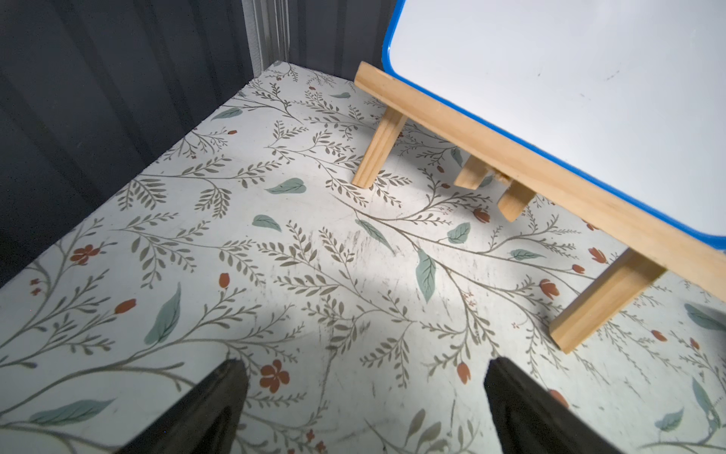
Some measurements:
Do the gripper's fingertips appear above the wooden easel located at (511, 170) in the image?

no

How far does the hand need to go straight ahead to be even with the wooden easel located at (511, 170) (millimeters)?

79mm

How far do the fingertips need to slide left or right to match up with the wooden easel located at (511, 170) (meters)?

0.084m right

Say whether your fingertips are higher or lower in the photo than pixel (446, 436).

higher

